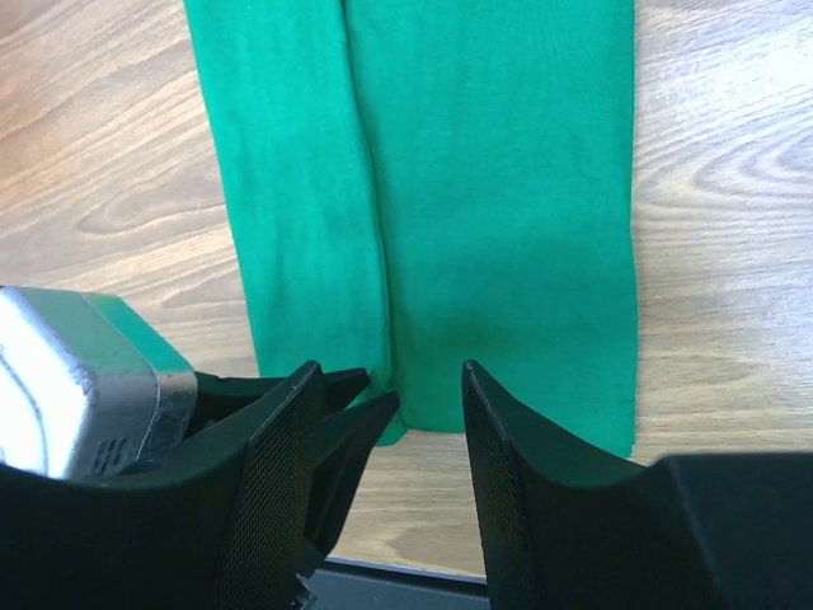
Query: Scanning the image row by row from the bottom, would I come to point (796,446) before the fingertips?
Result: Yes
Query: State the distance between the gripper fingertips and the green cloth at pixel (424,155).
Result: Around 12.1 cm
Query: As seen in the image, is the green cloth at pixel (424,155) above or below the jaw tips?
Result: Above
